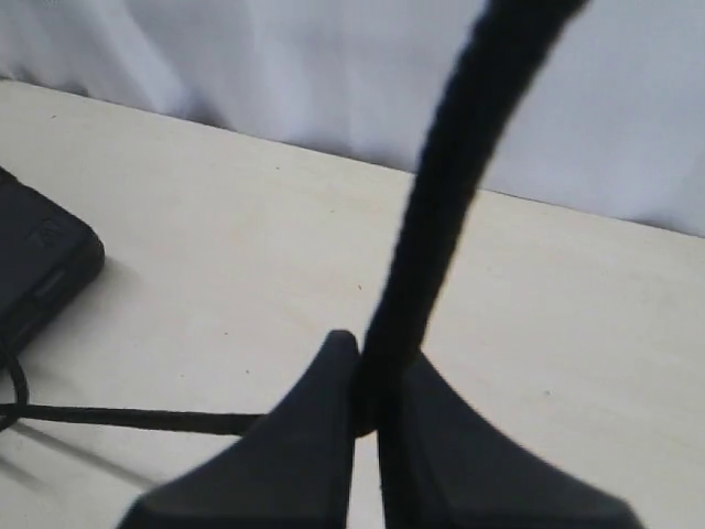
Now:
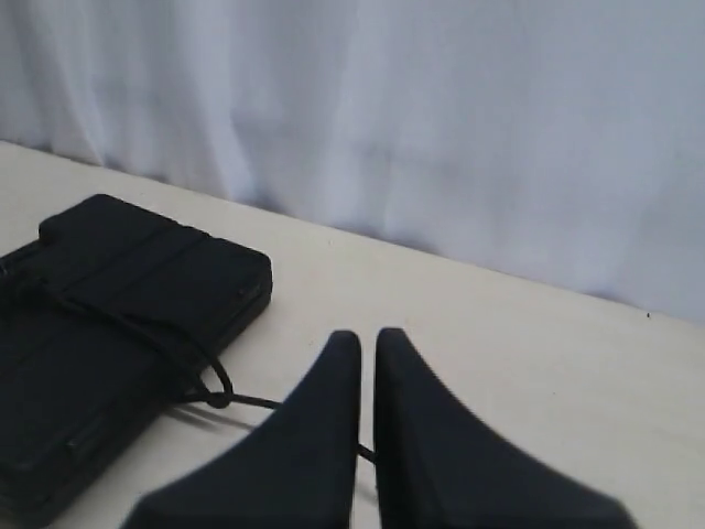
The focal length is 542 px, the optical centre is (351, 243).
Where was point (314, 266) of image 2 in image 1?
[260, 206]
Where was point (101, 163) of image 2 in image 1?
[12, 76]
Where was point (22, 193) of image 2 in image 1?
out of view
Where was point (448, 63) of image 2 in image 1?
out of view
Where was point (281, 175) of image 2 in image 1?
[208, 81]
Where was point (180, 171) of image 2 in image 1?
[95, 80]
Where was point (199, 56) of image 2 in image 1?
out of view
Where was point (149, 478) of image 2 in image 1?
out of view
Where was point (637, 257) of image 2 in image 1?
out of view
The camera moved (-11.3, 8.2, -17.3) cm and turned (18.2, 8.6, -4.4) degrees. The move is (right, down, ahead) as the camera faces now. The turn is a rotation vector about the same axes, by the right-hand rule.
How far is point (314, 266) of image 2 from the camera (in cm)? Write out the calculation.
Same point in image 1: (260, 206)
Lens distortion: small
Without the rotation = (260, 206) rotated by (-18.2, -8.6, 4.4) degrees = (166, 372)
Shift in x = 166 - 314 = -148 px
Pixels from centre = 166 - 351 = -185 px
Depth = (focal length * move right - pixels from centre * move ahead) / shift = (542 * (-11.3) - (-185) * (-17.3)) / (-148) = (-6124.6 - 3200.5) / (-148) = -9325.1 / (-148) = 63.0 cm
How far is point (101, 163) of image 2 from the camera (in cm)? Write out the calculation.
Same point in image 1: (12, 76)
Lens distortion: small
Without the rotation = (12, 76) rotated by (-18.2, -8.6, 4.4) degrees = (-81, 215)
Shift in x = -81 - 101 = -182 px
Pixels from centre = -81 - 351 = -432 px
Depth = (focal length * move right - pixels from centre * move ahead) / shift = (542 * (-11.3) - (-432) * (-17.3)) / (-182) = (-6124.6 - 7473.6) / (-182) = -13598.2 / (-182) = 74.7 cm
